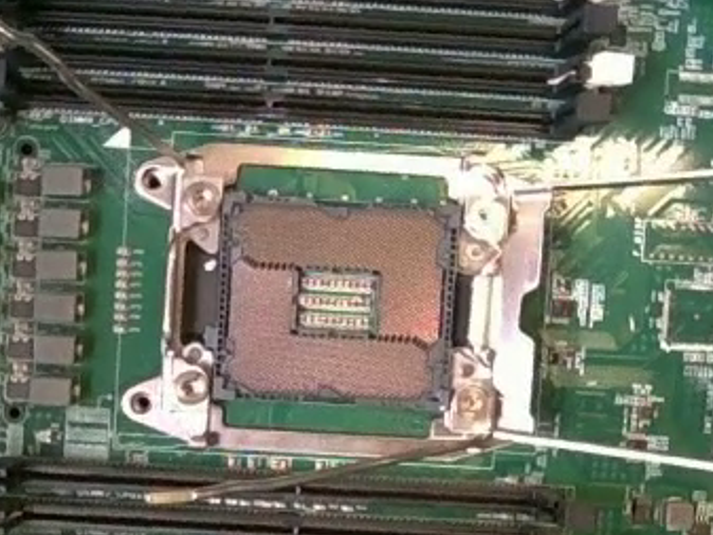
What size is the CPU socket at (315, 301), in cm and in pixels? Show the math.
Real size ≈ 8.6 cm
Edges: (167, 292), (520, 314)
Apparent size = sqrt((520 - 167)^2 + (314 - 292)^2) = 354 px
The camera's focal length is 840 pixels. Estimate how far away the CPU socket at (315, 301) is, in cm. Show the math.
Distance = focal length * real size / apparent size = 840 * 8.6 / 354 = 20.4 cm
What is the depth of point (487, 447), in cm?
20.9
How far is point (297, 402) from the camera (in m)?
0.211
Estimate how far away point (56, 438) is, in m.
0.213
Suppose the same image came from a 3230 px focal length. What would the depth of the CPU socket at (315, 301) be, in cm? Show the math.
Distance = focal length * real size / apparent size = 3230 * 8.6 / 354 = 78.5 cm
